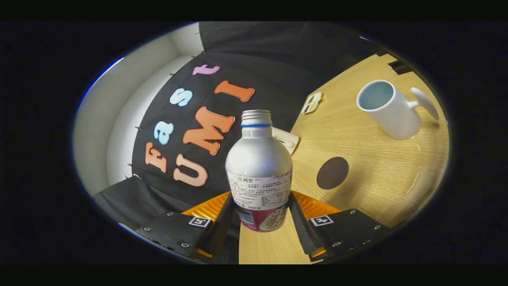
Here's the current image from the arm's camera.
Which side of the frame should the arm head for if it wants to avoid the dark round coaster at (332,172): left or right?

Left.

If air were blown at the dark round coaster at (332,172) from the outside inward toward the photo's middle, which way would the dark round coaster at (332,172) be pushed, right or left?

Left.

